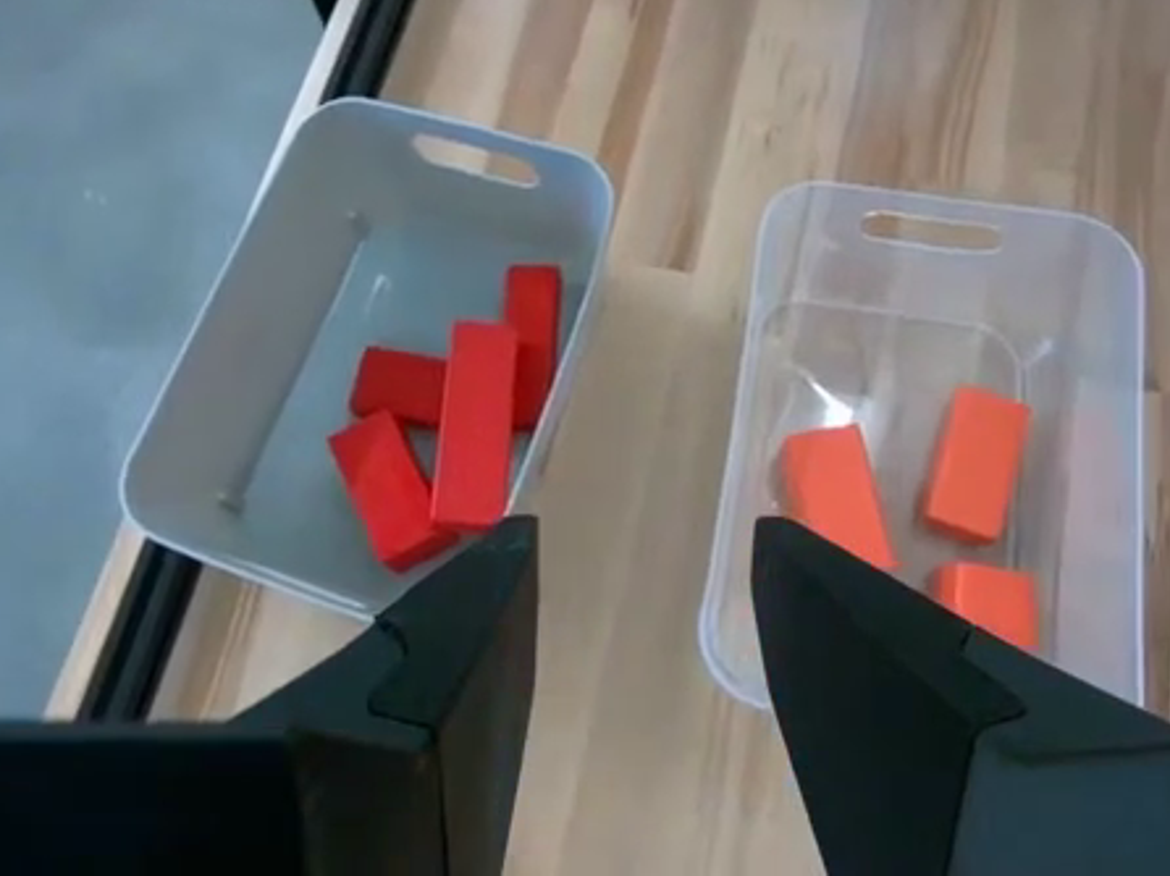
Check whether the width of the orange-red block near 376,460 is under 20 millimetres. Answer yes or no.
no

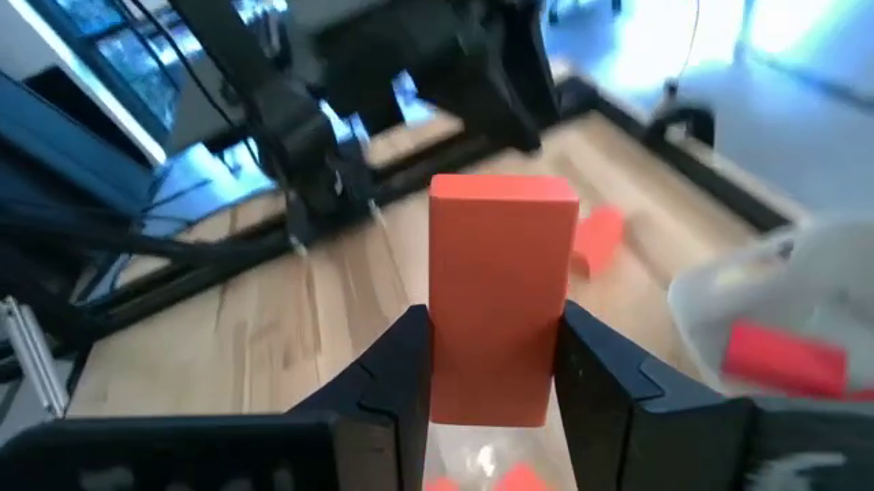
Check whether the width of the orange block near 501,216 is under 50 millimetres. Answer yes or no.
yes

